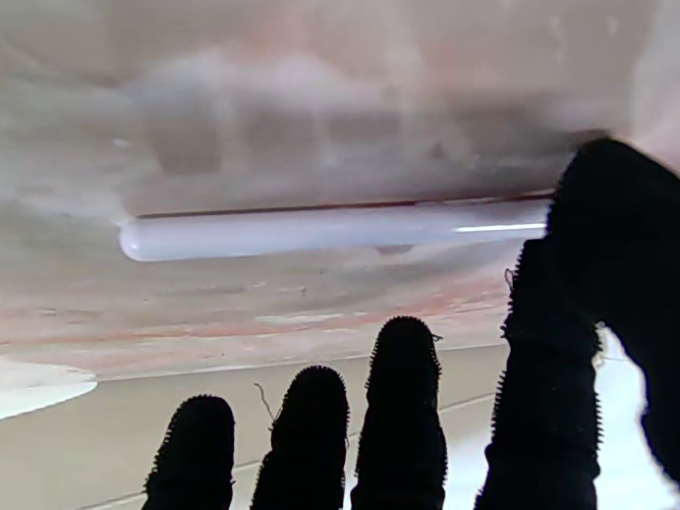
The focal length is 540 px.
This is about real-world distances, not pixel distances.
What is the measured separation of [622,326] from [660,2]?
3.8cm

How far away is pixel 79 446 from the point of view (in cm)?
31.9

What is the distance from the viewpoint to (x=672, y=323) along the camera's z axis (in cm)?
5.8

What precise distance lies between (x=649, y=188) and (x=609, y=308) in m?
0.02

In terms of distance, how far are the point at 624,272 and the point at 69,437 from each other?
33.5 cm

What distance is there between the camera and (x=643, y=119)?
8.3cm

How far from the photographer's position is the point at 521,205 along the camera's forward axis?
0.11m

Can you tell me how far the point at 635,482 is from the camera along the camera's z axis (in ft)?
1.20

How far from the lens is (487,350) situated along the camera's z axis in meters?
0.38

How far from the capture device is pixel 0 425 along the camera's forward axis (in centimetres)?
31.9

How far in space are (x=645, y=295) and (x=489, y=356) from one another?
328 mm

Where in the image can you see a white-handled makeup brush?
(333, 227)

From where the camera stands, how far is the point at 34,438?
1.043ft

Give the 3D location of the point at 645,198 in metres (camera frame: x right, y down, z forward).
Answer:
(0.043, -0.008, 0.072)

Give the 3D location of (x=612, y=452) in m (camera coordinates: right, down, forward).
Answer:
(0.201, 0.145, 0.369)
